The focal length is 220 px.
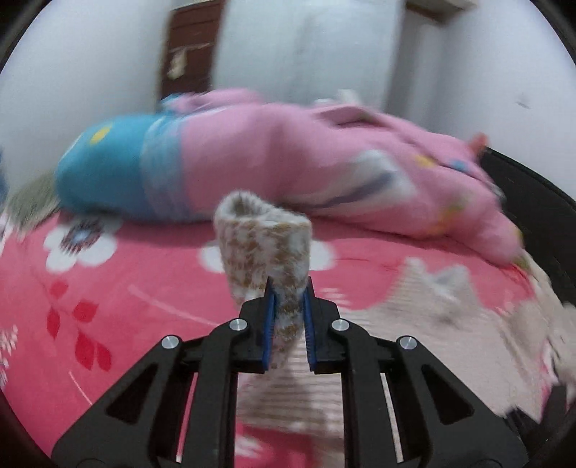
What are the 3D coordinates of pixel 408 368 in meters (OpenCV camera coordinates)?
(0.037, 0.043, 0.051)

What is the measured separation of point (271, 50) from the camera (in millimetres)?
1593

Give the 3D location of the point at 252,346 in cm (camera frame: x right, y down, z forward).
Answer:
(-1.3, 4.0, 6.8)

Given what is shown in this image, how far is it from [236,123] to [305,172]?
170 millimetres

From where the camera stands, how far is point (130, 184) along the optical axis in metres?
0.341

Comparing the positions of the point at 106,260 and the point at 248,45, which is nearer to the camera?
the point at 106,260

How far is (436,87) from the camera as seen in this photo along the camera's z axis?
1.829m

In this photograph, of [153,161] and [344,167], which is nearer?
[153,161]

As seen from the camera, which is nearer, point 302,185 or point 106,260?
point 106,260

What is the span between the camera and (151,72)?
5.616ft

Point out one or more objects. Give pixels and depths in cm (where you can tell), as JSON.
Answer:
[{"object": "pink floral blanket", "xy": [107, 288], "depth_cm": 26.0}, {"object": "sleeve cuff", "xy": [266, 245]}, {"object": "coat", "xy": [432, 324], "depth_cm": 28.8}]

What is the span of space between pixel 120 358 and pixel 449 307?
504 mm

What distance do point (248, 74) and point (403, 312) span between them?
2279 millimetres

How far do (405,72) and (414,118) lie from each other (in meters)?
0.615

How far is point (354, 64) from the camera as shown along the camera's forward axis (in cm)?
154.6

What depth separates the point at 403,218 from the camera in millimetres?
506

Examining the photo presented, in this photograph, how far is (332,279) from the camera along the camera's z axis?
38.6cm

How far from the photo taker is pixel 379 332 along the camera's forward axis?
26.9 cm
